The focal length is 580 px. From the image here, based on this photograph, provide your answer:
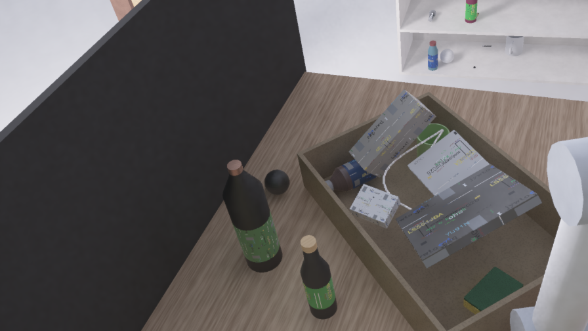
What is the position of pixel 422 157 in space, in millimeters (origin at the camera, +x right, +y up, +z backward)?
(307, 18, -1376)

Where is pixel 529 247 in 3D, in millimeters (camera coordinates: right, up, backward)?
(522, -181, -1275)

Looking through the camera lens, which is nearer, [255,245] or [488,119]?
[255,245]

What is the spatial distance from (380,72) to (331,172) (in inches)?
56.86

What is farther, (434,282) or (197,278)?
(197,278)

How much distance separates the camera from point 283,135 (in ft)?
5.55

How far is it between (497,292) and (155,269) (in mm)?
739

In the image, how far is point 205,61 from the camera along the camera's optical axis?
1354 mm

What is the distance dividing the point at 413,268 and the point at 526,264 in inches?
9.49

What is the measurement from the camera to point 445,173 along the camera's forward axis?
4.401ft

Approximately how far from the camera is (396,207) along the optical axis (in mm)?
1293

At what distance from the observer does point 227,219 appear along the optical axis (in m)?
1.49

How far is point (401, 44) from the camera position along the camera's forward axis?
8.895ft

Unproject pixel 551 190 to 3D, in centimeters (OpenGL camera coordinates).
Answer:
(31.1, -3.0, -69.5)

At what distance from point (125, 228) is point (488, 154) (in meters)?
0.85

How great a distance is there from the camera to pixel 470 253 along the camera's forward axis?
1290 mm

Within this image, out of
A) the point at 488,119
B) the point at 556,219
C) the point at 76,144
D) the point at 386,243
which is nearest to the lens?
the point at 76,144

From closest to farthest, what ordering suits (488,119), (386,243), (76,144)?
(76,144), (386,243), (488,119)

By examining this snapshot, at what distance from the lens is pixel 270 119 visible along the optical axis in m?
1.72

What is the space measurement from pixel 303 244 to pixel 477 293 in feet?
1.26

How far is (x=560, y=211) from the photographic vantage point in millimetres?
676

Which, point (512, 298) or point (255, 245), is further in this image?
point (255, 245)

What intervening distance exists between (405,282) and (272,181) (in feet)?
1.58
